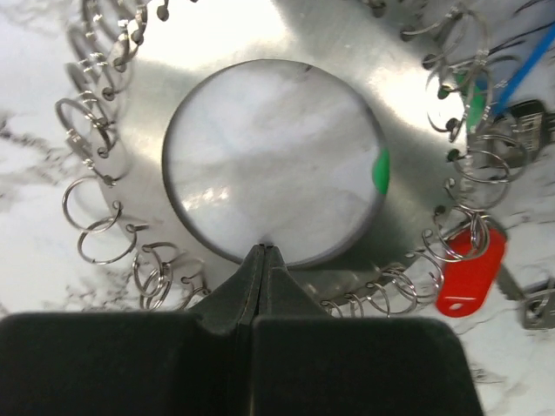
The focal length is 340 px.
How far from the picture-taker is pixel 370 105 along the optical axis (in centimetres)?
12.0

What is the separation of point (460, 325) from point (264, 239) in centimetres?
10.6

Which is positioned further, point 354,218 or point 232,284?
point 354,218

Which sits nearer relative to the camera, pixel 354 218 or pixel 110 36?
pixel 110 36

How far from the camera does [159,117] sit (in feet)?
0.418

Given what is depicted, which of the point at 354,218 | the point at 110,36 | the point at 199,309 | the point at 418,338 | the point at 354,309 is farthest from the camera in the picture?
the point at 354,309

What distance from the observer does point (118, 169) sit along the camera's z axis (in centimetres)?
13.7

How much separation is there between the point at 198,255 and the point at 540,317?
161mm

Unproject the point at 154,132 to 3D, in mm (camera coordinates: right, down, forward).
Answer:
(-47, -29, 130)

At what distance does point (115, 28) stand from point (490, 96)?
0.130 m

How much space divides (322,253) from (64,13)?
12.9cm

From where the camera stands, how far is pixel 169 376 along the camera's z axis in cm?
3.2

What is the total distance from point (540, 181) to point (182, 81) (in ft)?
0.462

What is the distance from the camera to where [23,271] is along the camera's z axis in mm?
164

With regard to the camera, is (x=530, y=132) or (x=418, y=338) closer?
(x=418, y=338)

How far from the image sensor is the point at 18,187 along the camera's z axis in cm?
14.4

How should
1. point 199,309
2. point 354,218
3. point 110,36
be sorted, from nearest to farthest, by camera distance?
point 199,309 < point 110,36 < point 354,218

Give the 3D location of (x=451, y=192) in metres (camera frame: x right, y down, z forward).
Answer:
(0.068, -0.006, 0.132)

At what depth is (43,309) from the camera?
175mm

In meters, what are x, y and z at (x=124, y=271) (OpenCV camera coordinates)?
(-0.073, 0.030, 0.161)

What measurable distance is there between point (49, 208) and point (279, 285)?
114 mm

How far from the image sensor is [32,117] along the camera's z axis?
130 mm

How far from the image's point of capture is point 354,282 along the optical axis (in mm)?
155
